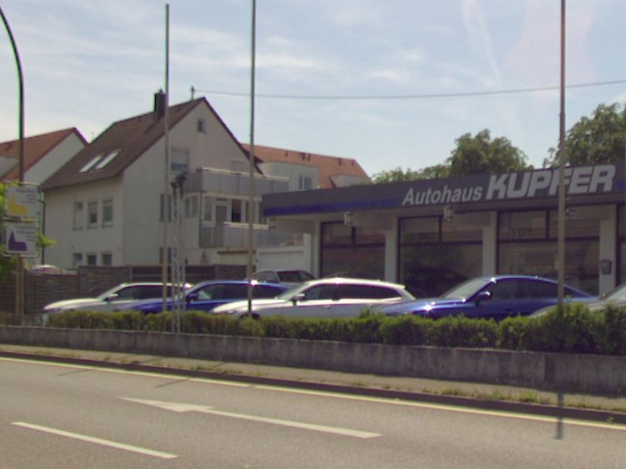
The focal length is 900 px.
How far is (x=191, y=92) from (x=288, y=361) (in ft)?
134

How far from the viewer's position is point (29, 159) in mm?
69992

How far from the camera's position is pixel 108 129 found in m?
60.0

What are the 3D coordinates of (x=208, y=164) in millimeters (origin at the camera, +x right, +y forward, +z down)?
(-5696, 51987, -3786)

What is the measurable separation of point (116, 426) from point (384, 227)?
67.1 feet

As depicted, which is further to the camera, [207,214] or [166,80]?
[207,214]

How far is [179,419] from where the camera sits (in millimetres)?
10064

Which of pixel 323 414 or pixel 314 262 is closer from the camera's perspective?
pixel 323 414

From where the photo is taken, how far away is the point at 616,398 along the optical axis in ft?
33.3

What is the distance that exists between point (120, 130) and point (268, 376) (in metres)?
46.7

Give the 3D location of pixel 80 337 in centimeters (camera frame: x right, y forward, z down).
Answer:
(-507, 2057, 222)

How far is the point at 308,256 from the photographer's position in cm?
3246

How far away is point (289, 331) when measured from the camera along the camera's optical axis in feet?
51.3

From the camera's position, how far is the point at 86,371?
16.8 metres

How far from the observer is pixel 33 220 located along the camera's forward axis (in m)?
24.2

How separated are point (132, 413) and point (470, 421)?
4.04m

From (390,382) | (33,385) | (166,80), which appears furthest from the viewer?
(166,80)

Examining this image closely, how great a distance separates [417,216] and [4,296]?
12.8 meters

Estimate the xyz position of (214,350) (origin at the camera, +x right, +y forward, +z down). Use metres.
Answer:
(-1.78, 16.89, 2.09)

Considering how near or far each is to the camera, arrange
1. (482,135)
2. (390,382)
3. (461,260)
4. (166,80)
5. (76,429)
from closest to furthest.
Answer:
(76,429)
(390,382)
(166,80)
(461,260)
(482,135)

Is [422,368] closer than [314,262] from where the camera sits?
Yes

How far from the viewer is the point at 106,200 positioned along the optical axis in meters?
50.3

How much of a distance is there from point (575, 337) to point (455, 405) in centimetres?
186
